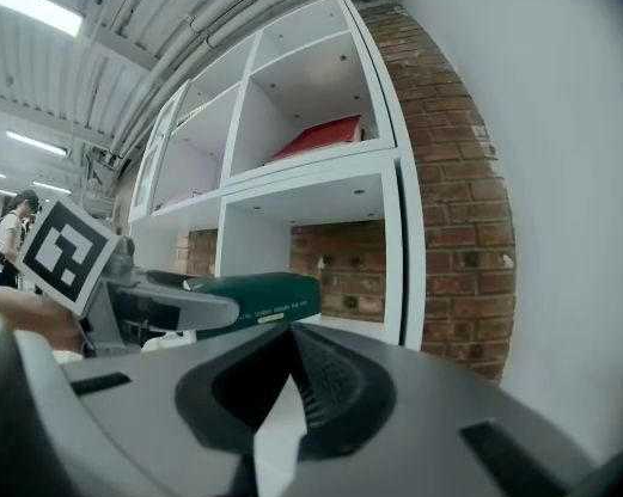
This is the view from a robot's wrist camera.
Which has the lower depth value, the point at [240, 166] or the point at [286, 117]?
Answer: The point at [240, 166].
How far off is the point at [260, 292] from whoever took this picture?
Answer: Roughly 18.2cm.
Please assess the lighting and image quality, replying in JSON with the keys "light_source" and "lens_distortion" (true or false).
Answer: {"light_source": "overhead ceiling lights", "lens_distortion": true}
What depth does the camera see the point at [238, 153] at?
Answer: Roughly 30.7cm.
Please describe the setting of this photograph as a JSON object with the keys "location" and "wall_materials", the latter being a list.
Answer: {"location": "indoors", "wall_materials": ["exposed brick", "plain white or pale surface"]}
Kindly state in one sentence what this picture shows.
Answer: A wide-angle view from a gripper shows a dark green object with printed lettering in front of a white shelving unit, with a red item on a higher shelf, a black-and-white square marker at the left, and a person in the background.
